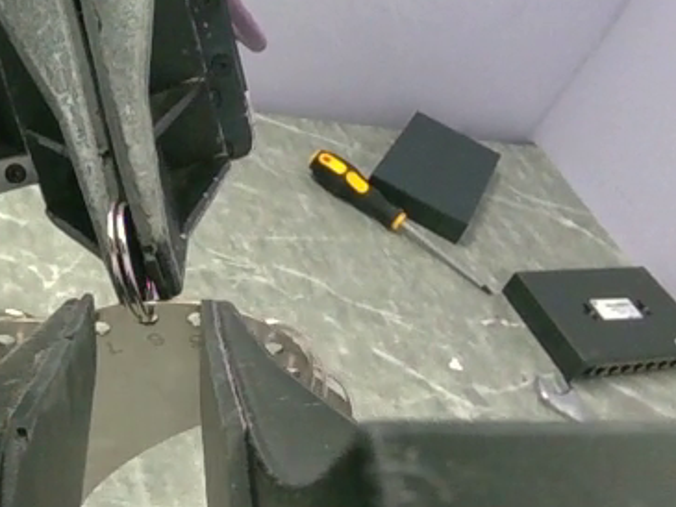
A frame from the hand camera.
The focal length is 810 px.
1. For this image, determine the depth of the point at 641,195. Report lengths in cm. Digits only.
87.9
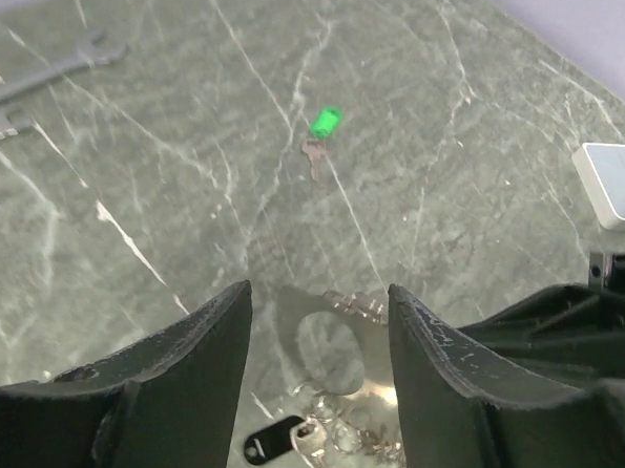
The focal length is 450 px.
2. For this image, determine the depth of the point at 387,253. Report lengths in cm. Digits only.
41.6
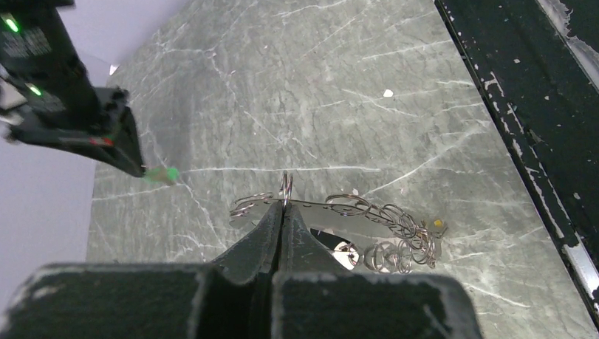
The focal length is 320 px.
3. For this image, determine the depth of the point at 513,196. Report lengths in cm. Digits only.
24.1
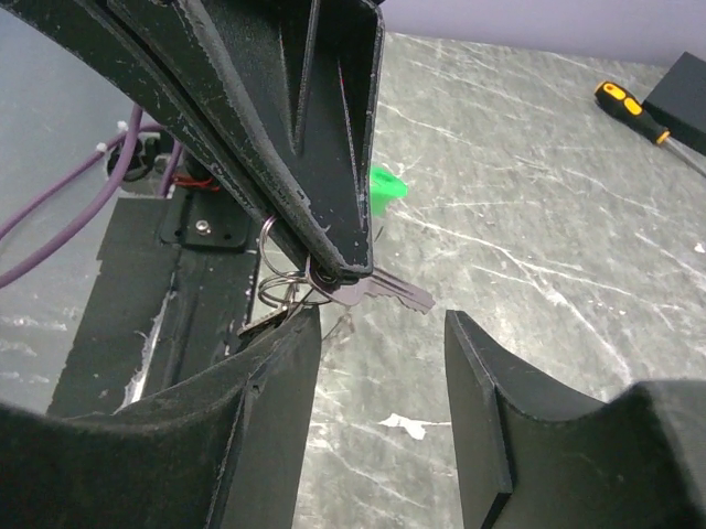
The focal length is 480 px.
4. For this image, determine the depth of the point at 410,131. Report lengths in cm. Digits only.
52.0
